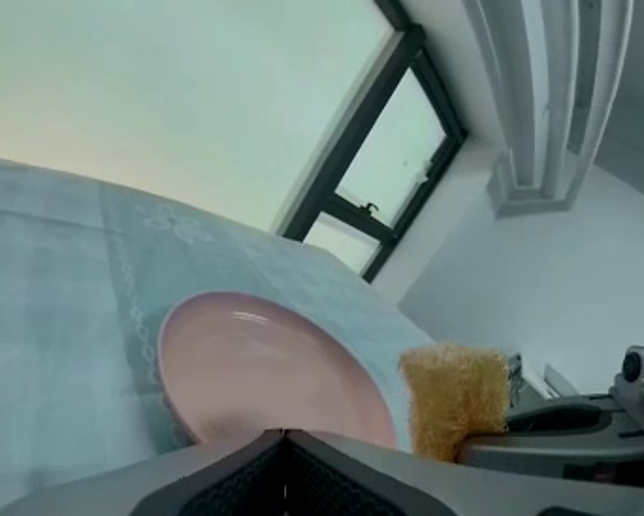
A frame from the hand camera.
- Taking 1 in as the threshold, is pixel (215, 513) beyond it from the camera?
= Yes.
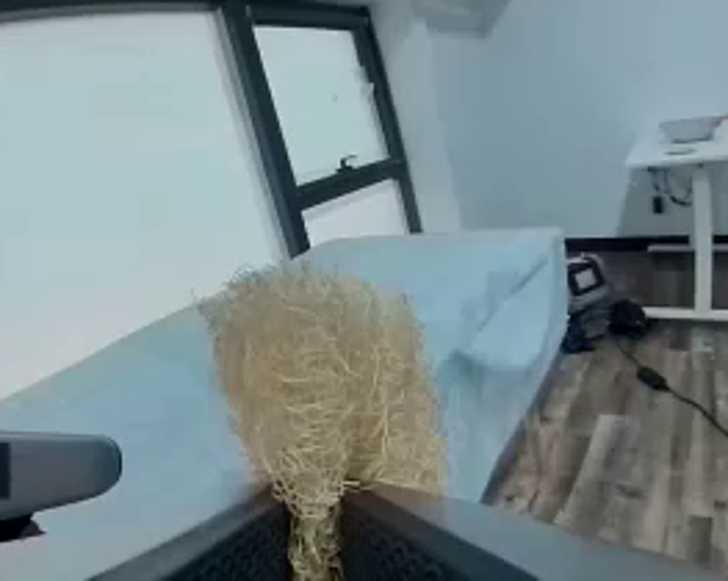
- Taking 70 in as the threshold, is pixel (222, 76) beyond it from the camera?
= No.
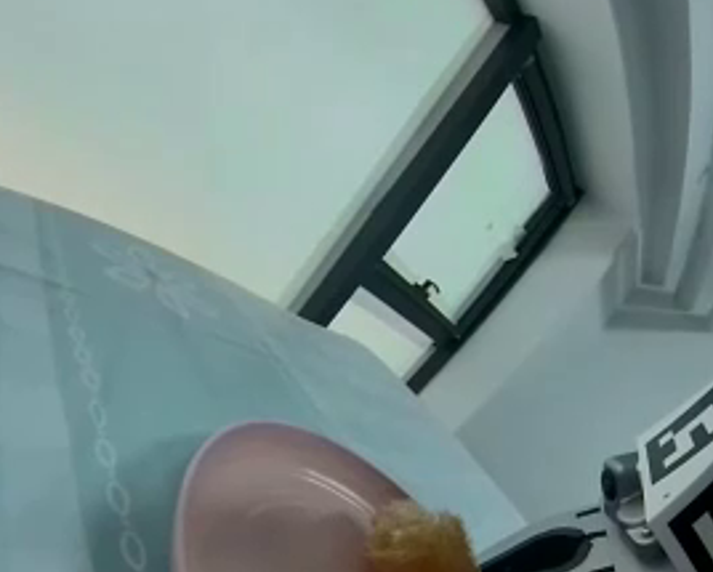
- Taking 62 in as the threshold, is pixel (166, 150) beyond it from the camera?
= No.
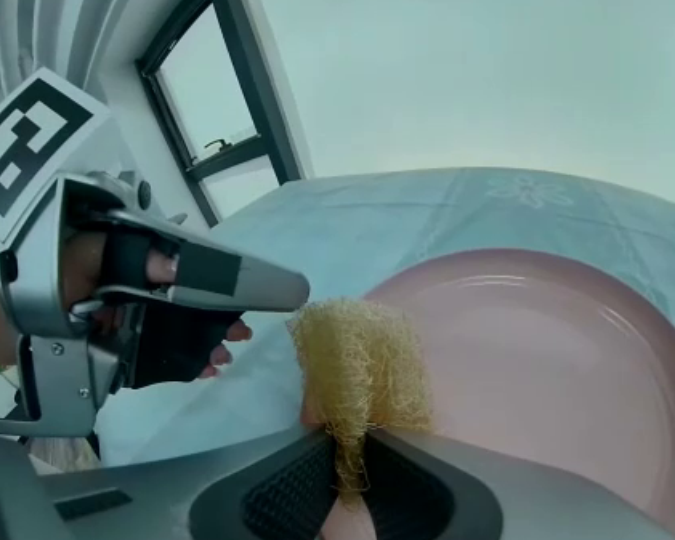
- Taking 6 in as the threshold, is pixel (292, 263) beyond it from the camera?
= Yes.
